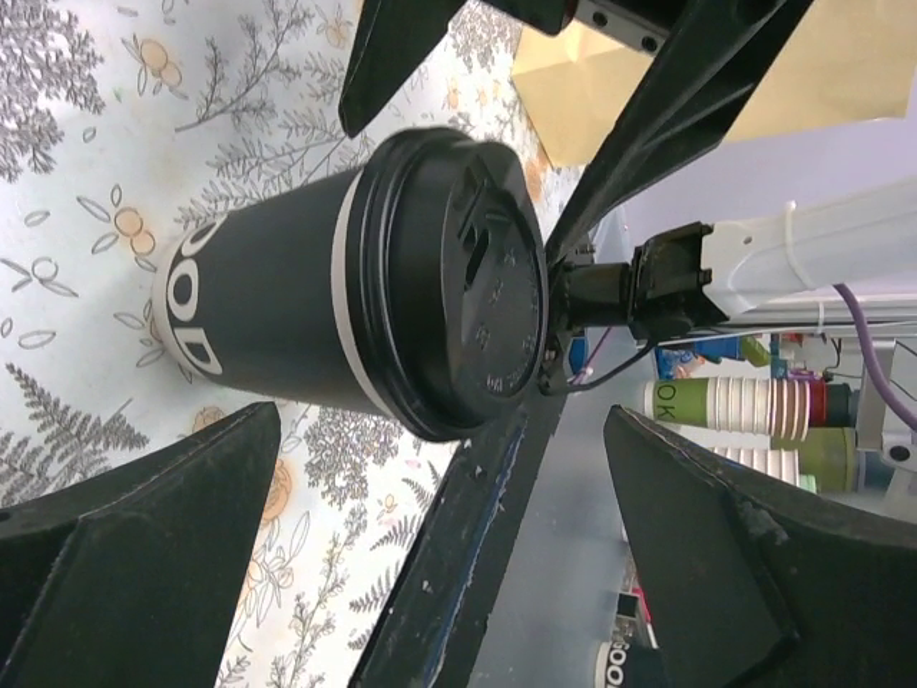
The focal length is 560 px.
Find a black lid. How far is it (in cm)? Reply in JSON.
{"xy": [460, 268], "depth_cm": 13.5}
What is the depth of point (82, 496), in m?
0.083
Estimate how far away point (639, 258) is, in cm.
51.9
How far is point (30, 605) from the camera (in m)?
0.061
